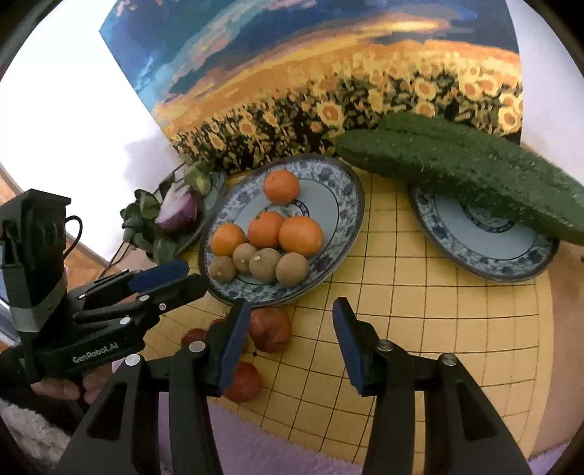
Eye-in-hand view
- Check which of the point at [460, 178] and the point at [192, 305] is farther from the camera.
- The point at [192, 305]
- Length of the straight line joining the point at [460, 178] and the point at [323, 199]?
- Approximately 12.6 centimetres
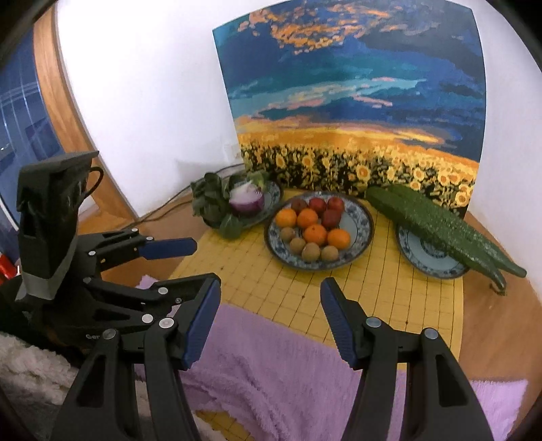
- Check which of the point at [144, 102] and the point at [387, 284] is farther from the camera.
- The point at [144, 102]
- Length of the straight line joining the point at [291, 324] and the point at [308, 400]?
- Approximately 10.1 centimetres
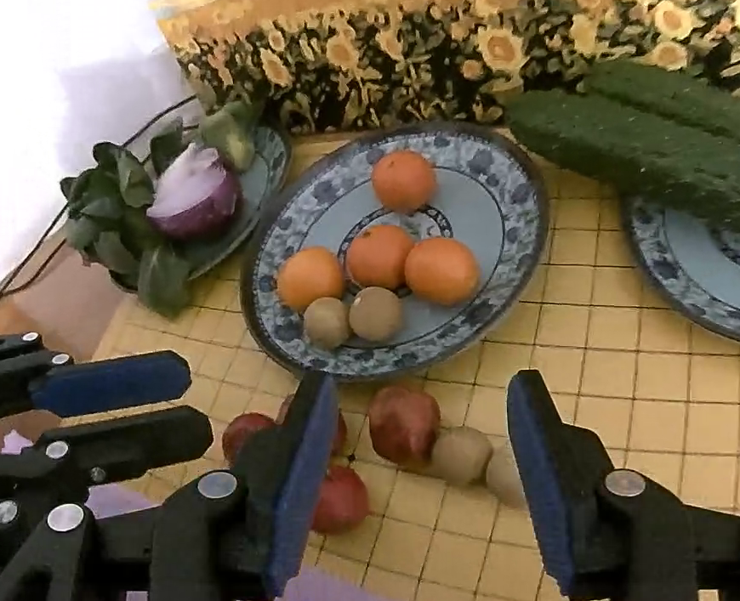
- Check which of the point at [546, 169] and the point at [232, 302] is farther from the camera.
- The point at [232, 302]
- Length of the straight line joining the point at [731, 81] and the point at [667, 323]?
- Approximately 15.1 centimetres
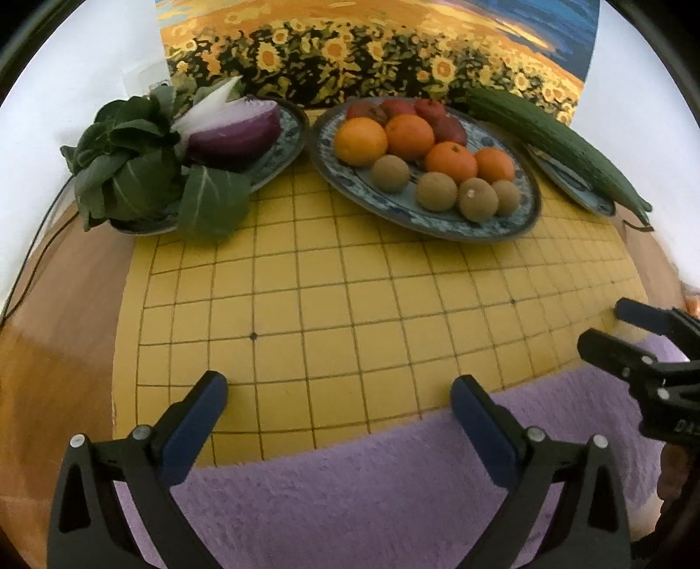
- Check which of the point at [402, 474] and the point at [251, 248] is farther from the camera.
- The point at [251, 248]
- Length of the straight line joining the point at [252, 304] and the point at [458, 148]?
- Approximately 15.4 centimetres
